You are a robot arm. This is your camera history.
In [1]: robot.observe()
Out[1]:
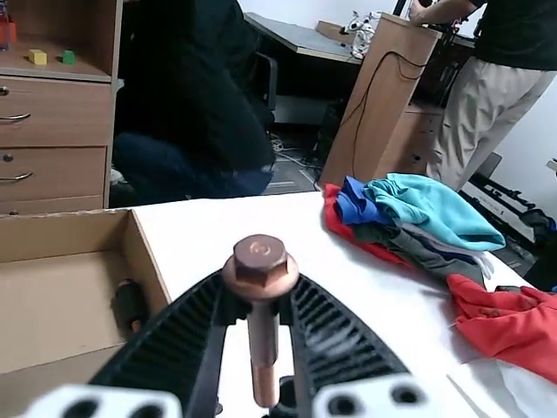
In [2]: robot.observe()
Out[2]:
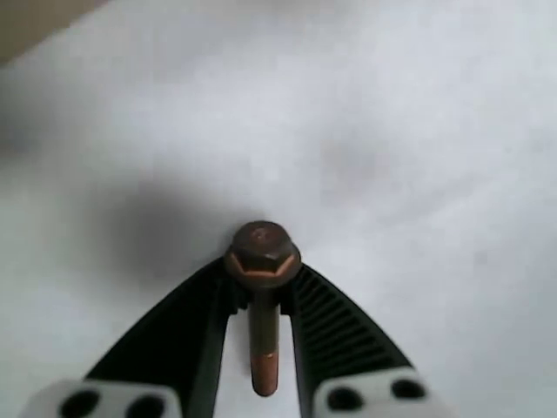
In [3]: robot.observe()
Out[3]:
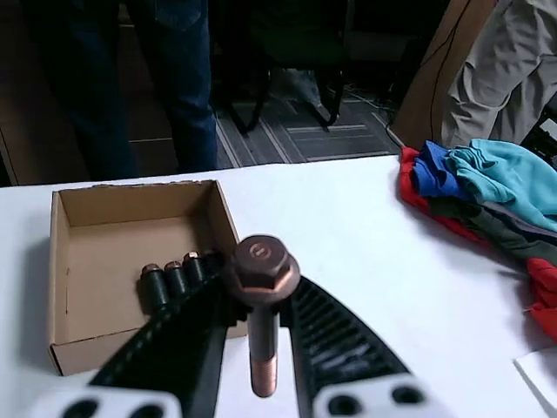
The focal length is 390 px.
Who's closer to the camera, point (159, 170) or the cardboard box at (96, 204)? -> the cardboard box at (96, 204)
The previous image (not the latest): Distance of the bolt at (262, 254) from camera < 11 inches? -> yes
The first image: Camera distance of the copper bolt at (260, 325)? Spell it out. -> five inches
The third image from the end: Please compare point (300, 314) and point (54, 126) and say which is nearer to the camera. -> point (300, 314)
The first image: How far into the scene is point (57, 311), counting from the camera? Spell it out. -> thirteen inches
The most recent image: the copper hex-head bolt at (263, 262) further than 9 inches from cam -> no
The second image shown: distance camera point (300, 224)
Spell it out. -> five inches
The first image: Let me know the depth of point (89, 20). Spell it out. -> forty-five inches
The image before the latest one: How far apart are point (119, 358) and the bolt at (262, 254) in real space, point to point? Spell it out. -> two inches
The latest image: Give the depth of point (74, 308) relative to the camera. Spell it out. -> thirteen inches
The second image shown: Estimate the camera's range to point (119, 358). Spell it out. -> three inches
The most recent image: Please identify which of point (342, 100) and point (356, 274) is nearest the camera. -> point (356, 274)
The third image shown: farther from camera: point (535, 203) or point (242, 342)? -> point (535, 203)
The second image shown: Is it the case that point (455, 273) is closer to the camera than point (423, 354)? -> yes
